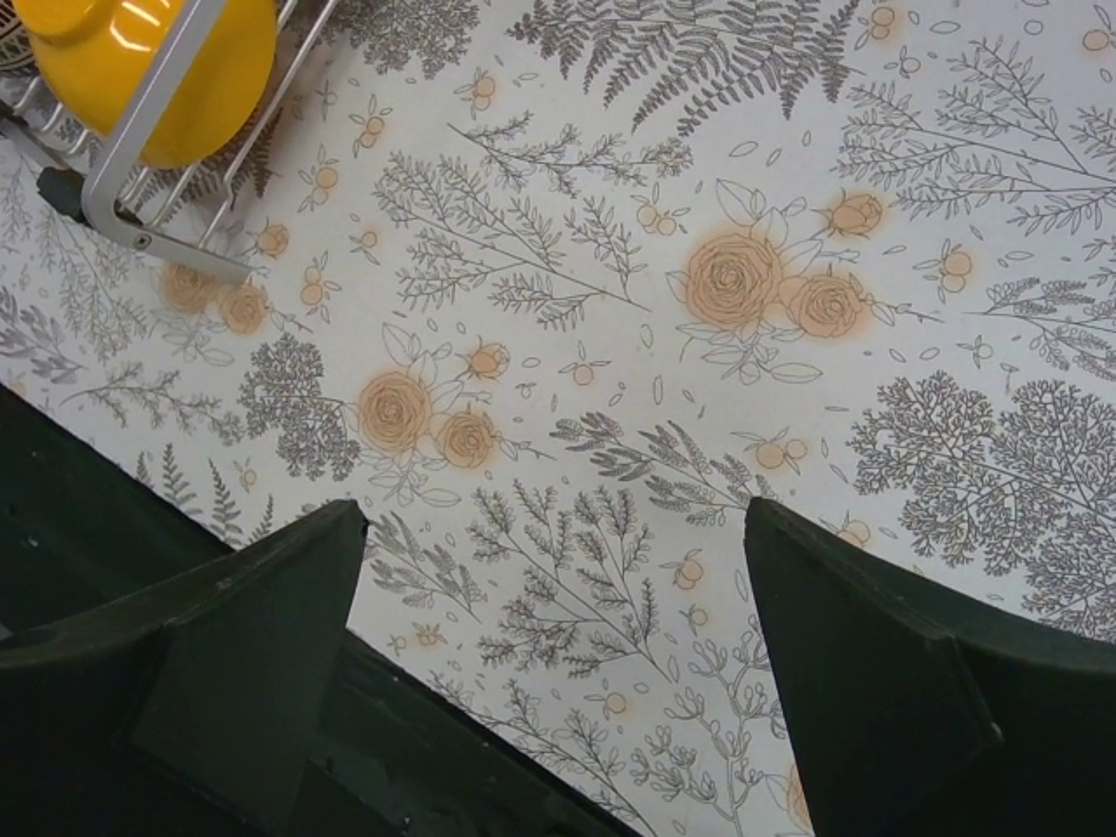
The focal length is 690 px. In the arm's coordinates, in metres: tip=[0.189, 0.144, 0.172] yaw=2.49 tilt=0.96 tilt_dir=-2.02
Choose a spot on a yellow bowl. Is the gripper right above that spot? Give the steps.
Yellow bowl: pixel (95, 47)
Going straight down, the gripper lands at: (657, 490)
Error right in the image: about -0.206 m
Error up in the image: about 0.175 m
Image right, in the arm's axes = (cos(yaw), sin(yaw)) = (cos(2.49), sin(2.49)) = (-0.795, 0.606)
Image up, in the arm's axes = (-sin(yaw), cos(yaw)) = (-0.606, -0.795)
Move = error right * image right + error up * image up = -0.206 * (-0.795, 0.606) + 0.175 * (-0.606, -0.795) = (0.058, -0.264) m
Goal = tip + move = (0.189, 0.144) + (0.058, -0.264) = (0.247, -0.120) m
Distance to move = sqrt(0.058^2 + (-0.264)^2) = 0.270 m
Lined up (within 0.02 m)? 0.270 >= 0.02, so no
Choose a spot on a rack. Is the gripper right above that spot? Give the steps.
Rack: pixel (102, 199)
Going straight down, the gripper lands at: (657, 490)
Error right in the image: about -0.210 m
Error up in the image: about 0.117 m
Image right, in the arm's axes = (cos(yaw), sin(yaw)) = (cos(2.49), sin(2.49)) = (-0.795, 0.606)
Image up, in the arm's axes = (-sin(yaw), cos(yaw)) = (-0.606, -0.795)
Move = error right * image right + error up * image up = -0.210 * (-0.795, 0.606) + 0.117 * (-0.606, -0.795) = (0.096, -0.220) m
Goal = tip + move = (0.189, 0.144) + (0.096, -0.220) = (0.285, -0.076) m
Distance to move = sqrt(0.096^2 + (-0.220)^2) = 0.240 m
Lined up (within 0.02 m)? 0.240 >= 0.02, so no
